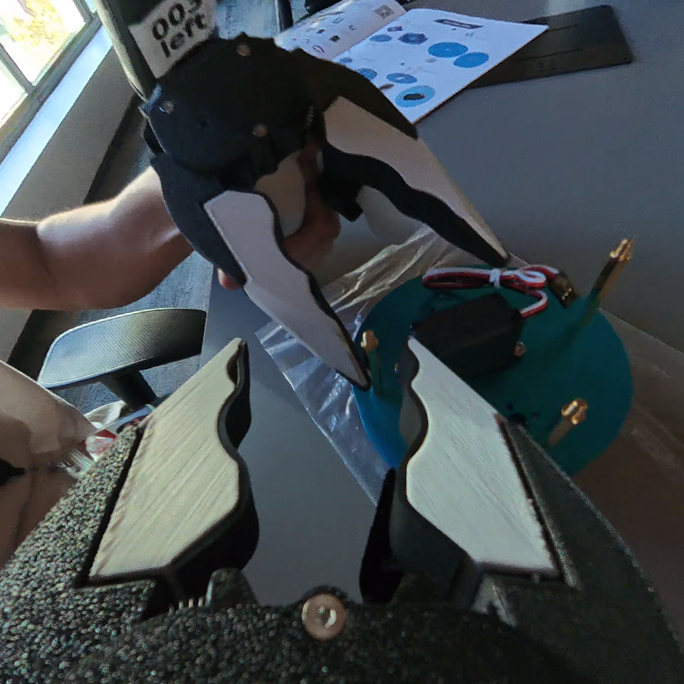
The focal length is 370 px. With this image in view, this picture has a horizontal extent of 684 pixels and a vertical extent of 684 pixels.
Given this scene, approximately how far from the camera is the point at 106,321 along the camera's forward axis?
499mm

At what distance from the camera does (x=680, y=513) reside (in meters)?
0.160

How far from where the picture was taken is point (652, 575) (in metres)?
0.148

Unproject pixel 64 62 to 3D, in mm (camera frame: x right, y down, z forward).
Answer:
(-1757, -1732, 2484)

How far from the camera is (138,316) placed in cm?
49.4

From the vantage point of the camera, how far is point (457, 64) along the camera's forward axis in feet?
1.454

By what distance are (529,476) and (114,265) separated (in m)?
0.373

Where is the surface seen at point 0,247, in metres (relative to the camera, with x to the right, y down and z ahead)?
(-0.297, -0.079, 0.323)

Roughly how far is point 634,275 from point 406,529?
0.248 m

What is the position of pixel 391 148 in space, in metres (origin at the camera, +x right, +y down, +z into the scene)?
(0.020, -0.080, 0.169)

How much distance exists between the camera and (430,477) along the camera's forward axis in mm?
75

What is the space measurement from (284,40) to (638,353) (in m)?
0.614

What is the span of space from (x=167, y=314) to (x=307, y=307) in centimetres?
40.7

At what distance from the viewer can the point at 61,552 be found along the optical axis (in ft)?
0.192

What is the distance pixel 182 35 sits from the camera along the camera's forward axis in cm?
16.2

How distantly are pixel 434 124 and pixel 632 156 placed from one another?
169 mm

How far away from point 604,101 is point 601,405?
0.323 meters

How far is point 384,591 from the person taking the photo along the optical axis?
16.1 centimetres
